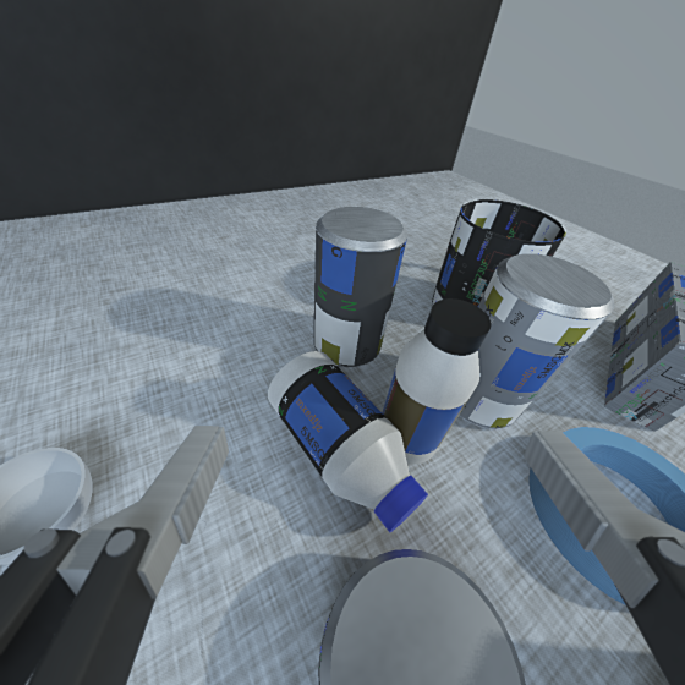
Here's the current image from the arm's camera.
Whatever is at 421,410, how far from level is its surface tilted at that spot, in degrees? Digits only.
90
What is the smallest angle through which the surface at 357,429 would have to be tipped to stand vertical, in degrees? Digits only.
83
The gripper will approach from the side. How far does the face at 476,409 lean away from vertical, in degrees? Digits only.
0
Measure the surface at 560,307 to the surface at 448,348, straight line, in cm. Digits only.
6.9
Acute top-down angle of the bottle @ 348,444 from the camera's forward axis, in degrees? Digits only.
42
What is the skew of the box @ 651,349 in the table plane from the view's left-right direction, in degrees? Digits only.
53
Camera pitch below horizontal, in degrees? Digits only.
44
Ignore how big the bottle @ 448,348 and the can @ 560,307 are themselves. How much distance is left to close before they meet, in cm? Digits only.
2.2
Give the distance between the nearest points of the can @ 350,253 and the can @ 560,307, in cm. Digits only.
6.1
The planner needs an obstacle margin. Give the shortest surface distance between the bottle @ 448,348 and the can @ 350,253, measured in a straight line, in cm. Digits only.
4.9
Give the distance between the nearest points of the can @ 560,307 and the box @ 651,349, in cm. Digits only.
8.0
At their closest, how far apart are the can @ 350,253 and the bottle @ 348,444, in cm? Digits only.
2.2
